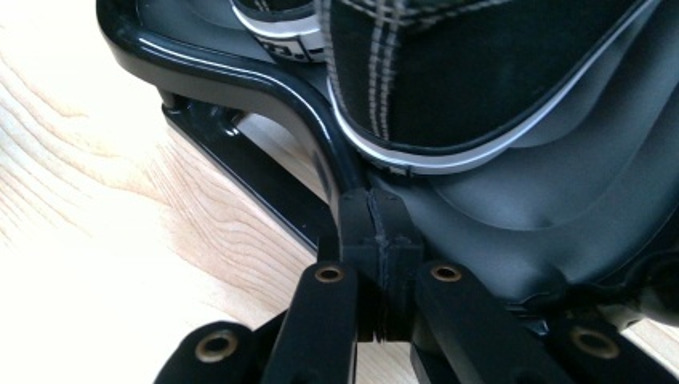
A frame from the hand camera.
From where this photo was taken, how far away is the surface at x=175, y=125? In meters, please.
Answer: about 0.255 m
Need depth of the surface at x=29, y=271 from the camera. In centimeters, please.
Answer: about 20.7 cm
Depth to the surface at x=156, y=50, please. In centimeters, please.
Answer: about 15.4 cm
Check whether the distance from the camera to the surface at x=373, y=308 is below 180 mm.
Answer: yes
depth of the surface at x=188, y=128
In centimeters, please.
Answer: about 25.1 cm
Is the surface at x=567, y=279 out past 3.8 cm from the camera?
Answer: yes
